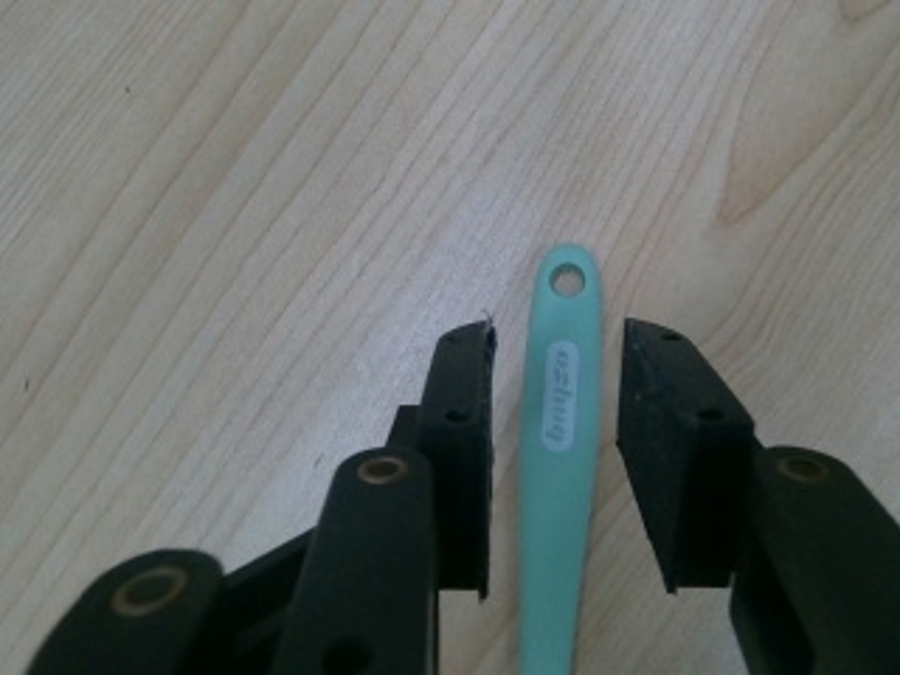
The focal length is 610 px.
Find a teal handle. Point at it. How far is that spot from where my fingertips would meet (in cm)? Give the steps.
Where the fingertips would meet: at (547, 378), depth: about 11.4 cm
Teal handle: at (563, 364), depth: about 14.1 cm
Forward = object depth - fingertip depth = 14.1 - 11.4 = 2.7 cm
Right of the fingertips: about 0.6 cm
Down from the fingertips: about -0.1 cm
Distance = sqrt(forward^2 + right^2 + down^2) = sqrt(2.7^2 + 0.6^2 + (-0.1)^2) = 2.8 cm
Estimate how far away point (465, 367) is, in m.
0.092
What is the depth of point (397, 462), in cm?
7.4
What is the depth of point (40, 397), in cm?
15.7
